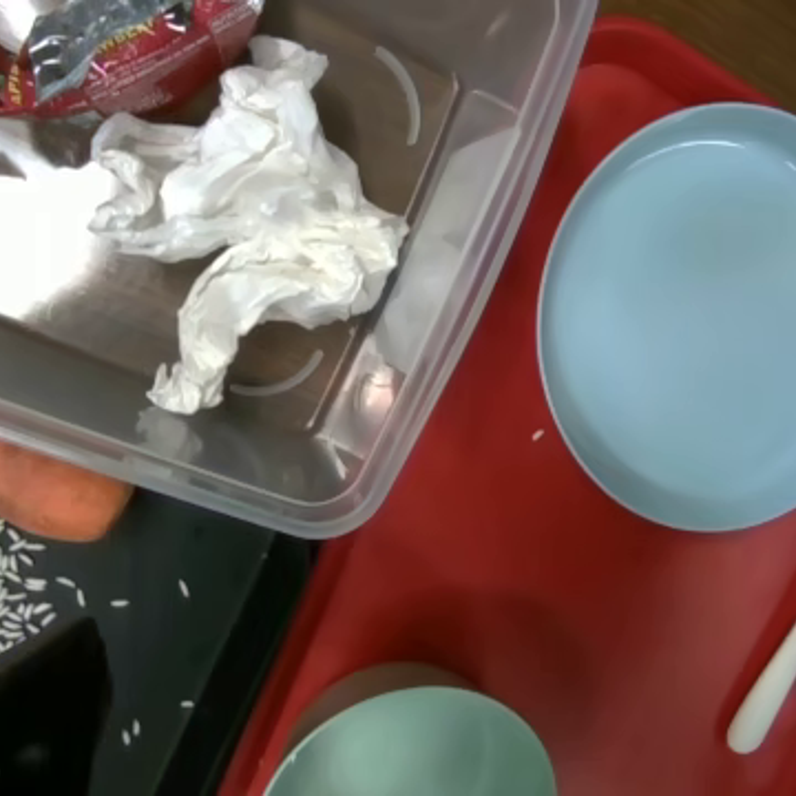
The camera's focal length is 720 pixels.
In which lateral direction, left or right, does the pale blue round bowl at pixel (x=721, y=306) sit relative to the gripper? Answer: right
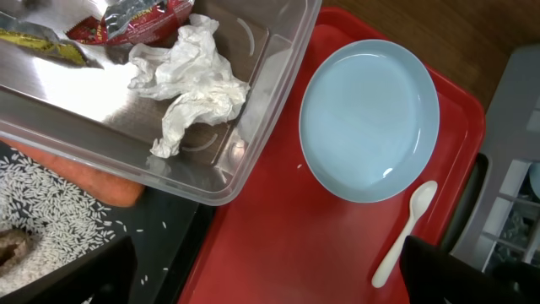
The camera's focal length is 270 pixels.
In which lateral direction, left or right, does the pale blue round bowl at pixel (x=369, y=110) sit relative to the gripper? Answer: right
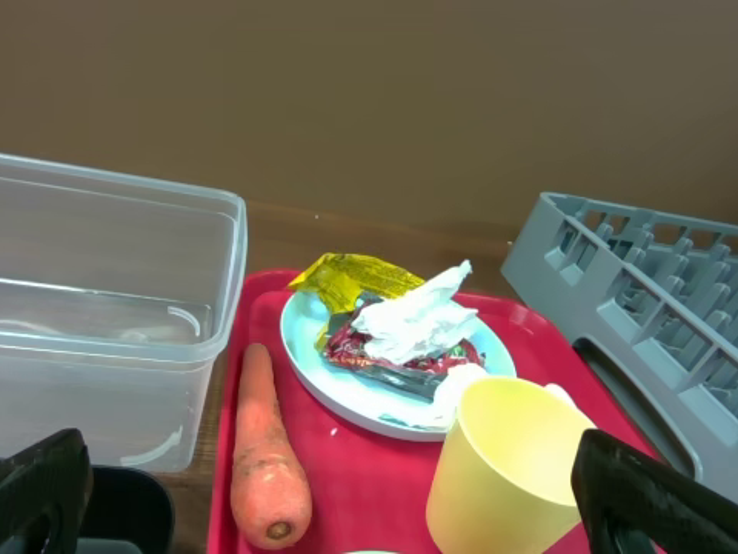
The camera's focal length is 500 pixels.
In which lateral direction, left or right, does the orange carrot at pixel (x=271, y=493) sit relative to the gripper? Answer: left
